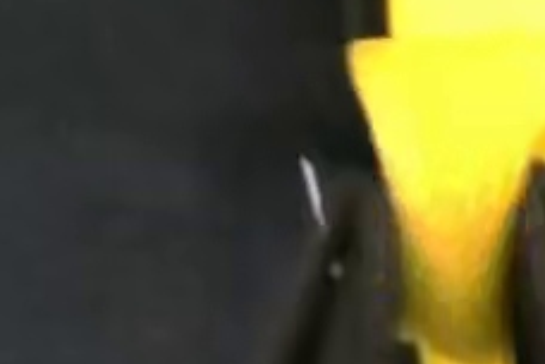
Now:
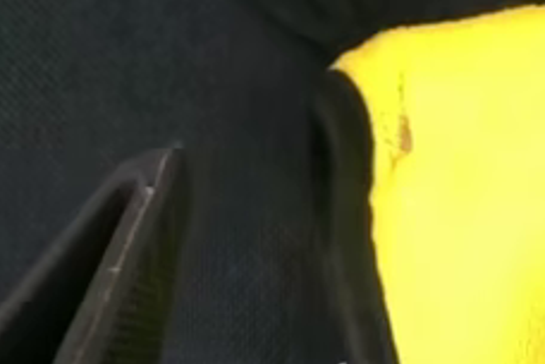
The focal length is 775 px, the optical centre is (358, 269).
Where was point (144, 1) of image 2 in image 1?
out of view
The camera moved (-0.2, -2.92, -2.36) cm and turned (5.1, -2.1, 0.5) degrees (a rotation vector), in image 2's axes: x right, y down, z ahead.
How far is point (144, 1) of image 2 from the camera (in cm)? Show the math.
In image 1: out of view, so can't triangulate
Estimated depth ≈ 18.9 cm
